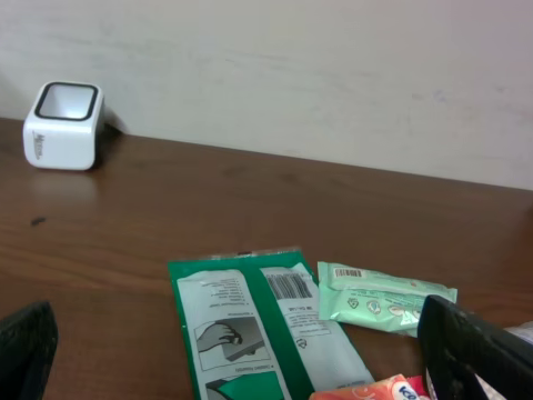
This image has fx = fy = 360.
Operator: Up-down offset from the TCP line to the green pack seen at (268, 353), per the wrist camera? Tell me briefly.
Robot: A correction of 14.3 cm down.
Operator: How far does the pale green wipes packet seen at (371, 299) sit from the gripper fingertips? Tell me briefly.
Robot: 25.6 cm, roughly.
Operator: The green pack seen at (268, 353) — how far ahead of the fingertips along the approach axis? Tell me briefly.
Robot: The green pack seen at (268, 353) is 12.1 cm ahead.
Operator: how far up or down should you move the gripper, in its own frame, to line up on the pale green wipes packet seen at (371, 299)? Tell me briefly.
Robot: It's 13.9 cm down in the gripper's frame.
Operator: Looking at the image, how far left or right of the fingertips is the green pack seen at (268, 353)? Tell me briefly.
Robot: 2.7 cm to the right, roughly.
